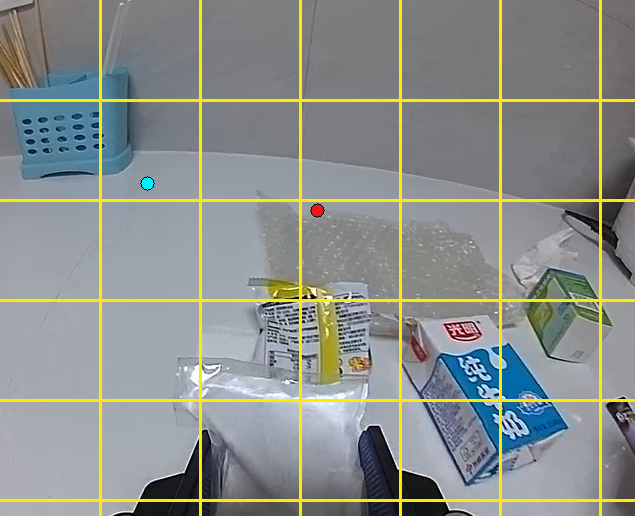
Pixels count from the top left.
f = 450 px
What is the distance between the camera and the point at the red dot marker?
Approximately 19.7 inches.
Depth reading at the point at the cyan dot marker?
Roughly 20.2 inches from the viewpoint.
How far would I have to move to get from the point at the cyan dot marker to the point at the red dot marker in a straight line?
Estimated: 8.3 inches.
